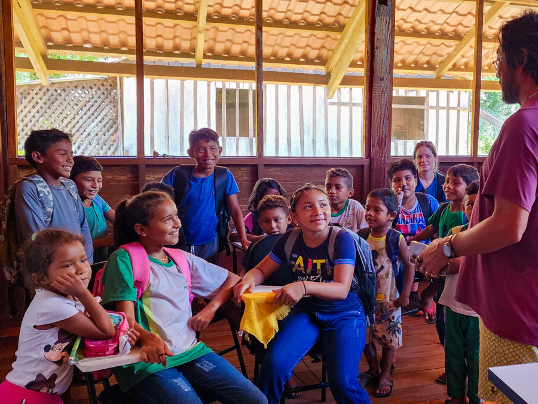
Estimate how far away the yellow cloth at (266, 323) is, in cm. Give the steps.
Opposite edges: (274, 292), (246, 334)
Actual size ~ 20.8 cm
Apparent size = sqrt((274 - 246)**2 + (334 - 292)**2) = 50 px
Focal length ~ 500 px
Distance from the camera = focal length * actual size / apparent size = 500 * 20.8 / 50 = 208.0 cm
